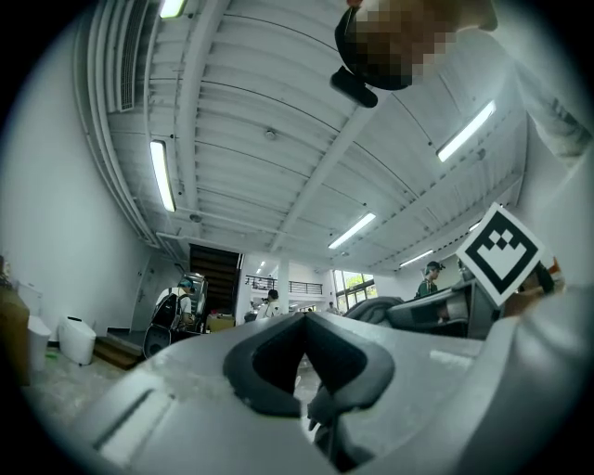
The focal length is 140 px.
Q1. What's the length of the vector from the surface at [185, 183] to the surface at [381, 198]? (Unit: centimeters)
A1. 305.6 cm

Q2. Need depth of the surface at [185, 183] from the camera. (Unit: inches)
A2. 60.9 in

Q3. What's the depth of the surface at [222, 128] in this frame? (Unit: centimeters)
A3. 118.3 cm

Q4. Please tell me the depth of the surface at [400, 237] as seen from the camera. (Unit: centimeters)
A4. 322.9 cm

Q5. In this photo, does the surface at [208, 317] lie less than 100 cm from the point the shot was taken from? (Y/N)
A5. N

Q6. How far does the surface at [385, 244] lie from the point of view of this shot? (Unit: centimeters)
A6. 347.7 cm

